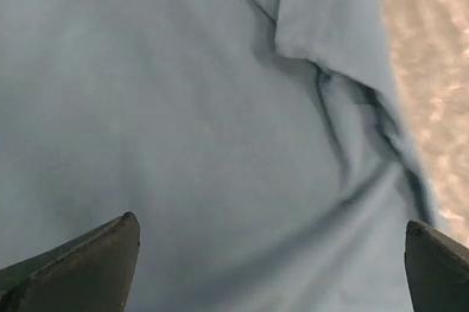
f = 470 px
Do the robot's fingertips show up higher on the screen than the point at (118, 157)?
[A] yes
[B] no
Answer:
B
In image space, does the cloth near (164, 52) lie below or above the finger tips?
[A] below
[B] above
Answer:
B
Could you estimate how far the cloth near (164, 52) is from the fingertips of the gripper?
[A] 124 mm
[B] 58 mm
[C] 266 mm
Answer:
A
